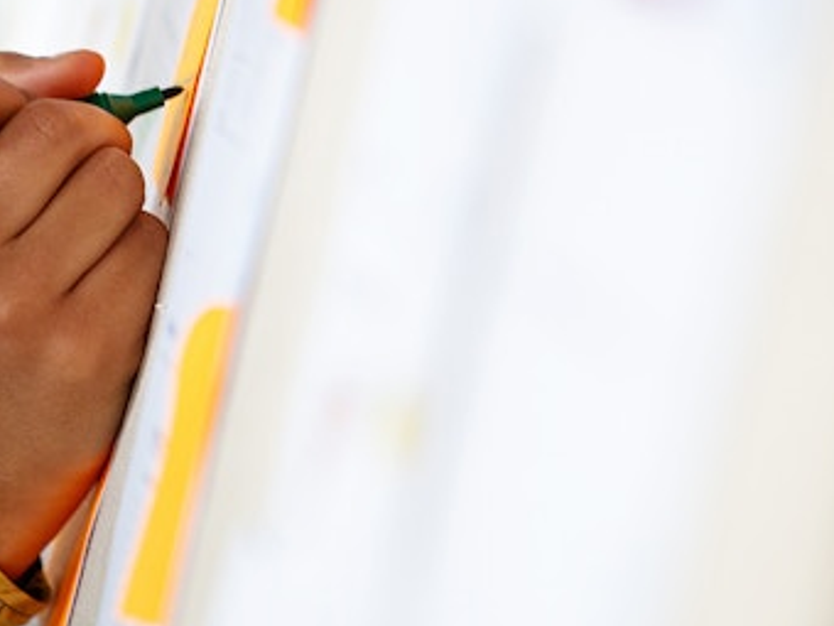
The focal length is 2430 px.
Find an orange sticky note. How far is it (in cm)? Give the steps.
Location: (180, 472)
Endpoints: (143, 622), (219, 308)
Size in pixels = sqrt((219 - 143)**2 + (622 - 308)**2) = 323 px
Real size ~ 6.2 cm
Depth = focal length * real size / size in pixels = 2430 * 6.2 / 323 = 46.6 cm
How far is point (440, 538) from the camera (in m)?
0.38
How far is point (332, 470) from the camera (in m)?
0.40
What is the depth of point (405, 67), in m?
0.40
